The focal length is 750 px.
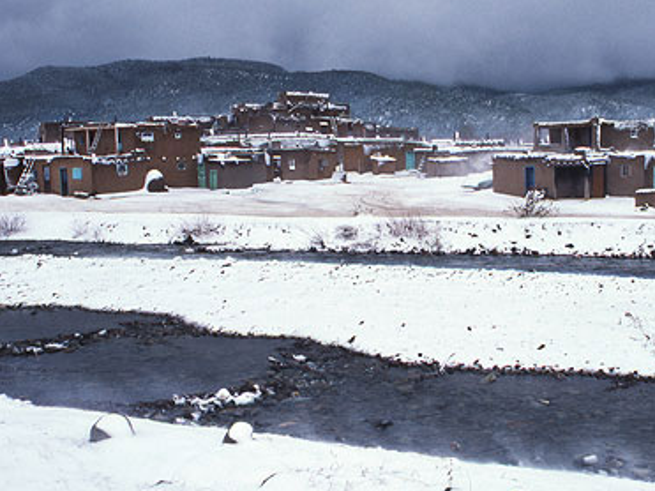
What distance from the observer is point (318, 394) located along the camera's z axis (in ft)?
45.1

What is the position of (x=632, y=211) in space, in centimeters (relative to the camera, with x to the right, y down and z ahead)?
(1616, -182, 3882)

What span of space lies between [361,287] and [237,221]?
1390 centimetres

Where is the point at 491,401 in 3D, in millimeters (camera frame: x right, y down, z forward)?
(2894, 2753, 13157)

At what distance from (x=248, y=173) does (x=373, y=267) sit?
118 feet

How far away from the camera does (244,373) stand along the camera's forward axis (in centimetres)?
1520

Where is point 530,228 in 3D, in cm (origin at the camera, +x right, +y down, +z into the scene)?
(858, -71, 3132)

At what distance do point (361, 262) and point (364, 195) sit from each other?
23.2 meters

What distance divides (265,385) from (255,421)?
6.47 ft

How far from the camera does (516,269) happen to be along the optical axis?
25169mm

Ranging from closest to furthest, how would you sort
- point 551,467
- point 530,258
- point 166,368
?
point 551,467
point 166,368
point 530,258

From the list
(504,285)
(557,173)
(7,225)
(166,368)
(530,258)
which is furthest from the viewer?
(557,173)

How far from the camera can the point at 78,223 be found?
37033mm

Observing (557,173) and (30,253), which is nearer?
(30,253)

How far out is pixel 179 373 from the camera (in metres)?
15.4

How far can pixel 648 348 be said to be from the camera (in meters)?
16.2

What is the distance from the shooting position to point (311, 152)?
6920cm

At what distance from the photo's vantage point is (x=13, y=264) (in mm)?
28760

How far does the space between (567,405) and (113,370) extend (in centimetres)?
892

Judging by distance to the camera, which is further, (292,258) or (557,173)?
(557,173)

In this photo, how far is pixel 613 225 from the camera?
3094cm

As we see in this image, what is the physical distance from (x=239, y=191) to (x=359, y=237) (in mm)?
25925

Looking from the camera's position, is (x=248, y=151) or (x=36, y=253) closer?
(x=36, y=253)
